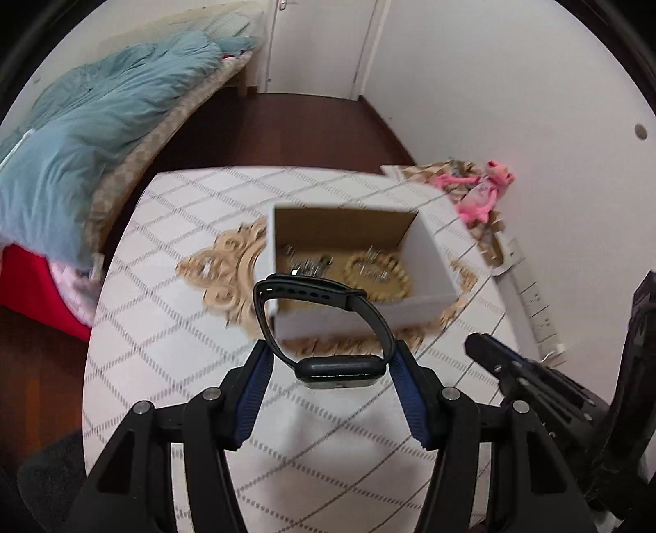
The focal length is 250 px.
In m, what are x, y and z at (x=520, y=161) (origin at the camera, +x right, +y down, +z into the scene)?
(0.644, -0.397, 0.598)

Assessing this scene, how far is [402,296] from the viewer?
0.29 meters

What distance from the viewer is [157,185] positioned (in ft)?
1.09

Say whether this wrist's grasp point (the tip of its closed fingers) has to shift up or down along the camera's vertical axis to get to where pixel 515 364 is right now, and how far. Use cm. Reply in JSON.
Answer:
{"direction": "down", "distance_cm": 1.8}

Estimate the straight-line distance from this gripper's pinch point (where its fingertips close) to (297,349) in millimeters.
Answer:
122

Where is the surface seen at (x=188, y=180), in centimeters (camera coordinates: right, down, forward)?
(-23.5, -16.3, 34.8)

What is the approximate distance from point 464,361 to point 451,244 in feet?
0.64

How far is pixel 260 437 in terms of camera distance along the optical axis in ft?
0.62

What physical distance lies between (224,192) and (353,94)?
90.05 inches

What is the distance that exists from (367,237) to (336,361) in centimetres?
22.7

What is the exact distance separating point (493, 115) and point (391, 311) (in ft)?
3.17

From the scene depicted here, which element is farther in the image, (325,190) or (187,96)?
(187,96)

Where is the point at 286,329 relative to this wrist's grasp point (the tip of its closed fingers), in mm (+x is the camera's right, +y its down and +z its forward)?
(-38, 10, 84)

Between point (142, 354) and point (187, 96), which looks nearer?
point (142, 354)

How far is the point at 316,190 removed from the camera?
380 millimetres

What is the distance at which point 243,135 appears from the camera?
128.1cm

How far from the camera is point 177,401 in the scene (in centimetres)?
18.7

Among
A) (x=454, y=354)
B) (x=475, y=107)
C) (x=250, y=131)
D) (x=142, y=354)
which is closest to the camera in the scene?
(x=142, y=354)

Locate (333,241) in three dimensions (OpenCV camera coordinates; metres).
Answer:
(0.004, -0.046, 0.305)

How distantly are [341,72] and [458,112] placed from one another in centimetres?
147.9

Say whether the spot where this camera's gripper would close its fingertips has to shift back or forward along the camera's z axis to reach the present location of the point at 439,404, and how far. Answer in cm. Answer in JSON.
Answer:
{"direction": "back", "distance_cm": 6.3}

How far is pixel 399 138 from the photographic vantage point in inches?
55.46

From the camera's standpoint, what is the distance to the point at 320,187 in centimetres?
38.6

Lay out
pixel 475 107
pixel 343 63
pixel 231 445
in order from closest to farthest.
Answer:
pixel 231 445 < pixel 475 107 < pixel 343 63

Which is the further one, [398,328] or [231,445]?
[398,328]

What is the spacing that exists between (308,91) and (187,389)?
2.47m

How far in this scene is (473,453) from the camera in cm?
4.5
